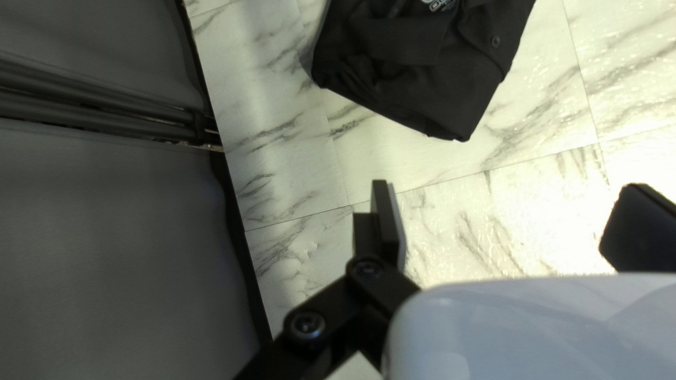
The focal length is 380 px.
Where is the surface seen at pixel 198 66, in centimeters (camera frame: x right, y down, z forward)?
(-20.0, -18.9, 53.9)

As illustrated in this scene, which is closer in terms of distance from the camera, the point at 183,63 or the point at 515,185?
the point at 515,185

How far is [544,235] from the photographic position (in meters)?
0.463

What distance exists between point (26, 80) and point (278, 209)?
0.298 meters

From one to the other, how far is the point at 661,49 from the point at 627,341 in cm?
51.8

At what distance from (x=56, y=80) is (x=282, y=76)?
0.847 ft

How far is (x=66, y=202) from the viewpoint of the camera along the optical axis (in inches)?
12.44

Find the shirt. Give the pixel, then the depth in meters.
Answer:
(429, 70), 0.408 meters

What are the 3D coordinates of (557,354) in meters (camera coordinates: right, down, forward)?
(0.036, 0.026, 0.063)

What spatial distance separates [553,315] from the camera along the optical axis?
0.228 feet

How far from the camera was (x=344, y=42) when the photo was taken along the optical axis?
46.1cm

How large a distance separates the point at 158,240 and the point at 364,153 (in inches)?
10.45

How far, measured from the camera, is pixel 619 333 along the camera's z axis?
0.066m

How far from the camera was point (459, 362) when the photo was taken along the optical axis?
64mm

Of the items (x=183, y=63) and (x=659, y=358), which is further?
(x=183, y=63)

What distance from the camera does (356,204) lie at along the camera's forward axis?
0.505 metres

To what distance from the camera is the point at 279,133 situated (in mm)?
519
